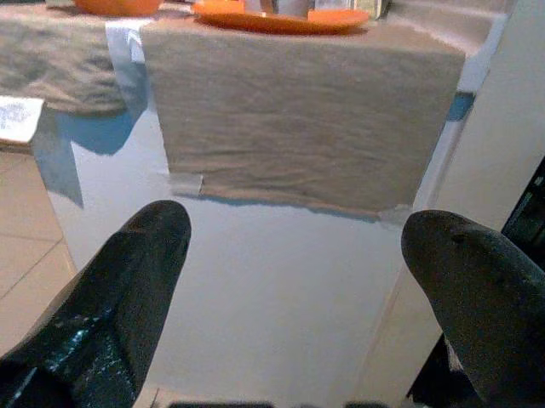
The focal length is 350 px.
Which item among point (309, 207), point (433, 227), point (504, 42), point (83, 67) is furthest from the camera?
point (309, 207)

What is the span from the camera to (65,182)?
503 millimetres

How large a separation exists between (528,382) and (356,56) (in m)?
0.330

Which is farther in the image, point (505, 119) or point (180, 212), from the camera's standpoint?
point (505, 119)

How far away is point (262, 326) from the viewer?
62.5 centimetres

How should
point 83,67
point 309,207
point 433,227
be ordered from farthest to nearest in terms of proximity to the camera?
point 309,207, point 83,67, point 433,227

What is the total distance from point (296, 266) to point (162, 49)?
0.344m

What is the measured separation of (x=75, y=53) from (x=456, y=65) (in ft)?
1.277

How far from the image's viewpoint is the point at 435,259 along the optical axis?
0.090 m

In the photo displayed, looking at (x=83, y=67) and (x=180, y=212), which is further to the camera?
(x=83, y=67)

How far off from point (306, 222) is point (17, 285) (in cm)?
100.3

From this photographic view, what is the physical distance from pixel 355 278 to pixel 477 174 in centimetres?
22.6

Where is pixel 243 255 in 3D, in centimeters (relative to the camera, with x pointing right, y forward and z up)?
(-4.2, 53.2, -8.5)

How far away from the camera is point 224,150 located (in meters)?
0.426

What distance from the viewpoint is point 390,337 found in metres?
0.580

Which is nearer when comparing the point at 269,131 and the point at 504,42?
the point at 504,42

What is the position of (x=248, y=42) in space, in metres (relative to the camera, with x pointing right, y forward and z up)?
(-0.023, 0.347, 0.159)

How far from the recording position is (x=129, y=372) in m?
0.066

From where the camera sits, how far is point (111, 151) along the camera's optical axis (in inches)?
18.21

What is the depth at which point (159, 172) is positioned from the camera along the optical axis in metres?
0.470

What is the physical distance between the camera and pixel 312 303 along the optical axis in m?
0.571

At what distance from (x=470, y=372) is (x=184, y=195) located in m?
0.440

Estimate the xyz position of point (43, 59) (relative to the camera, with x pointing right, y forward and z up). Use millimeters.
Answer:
(-250, 381, 154)
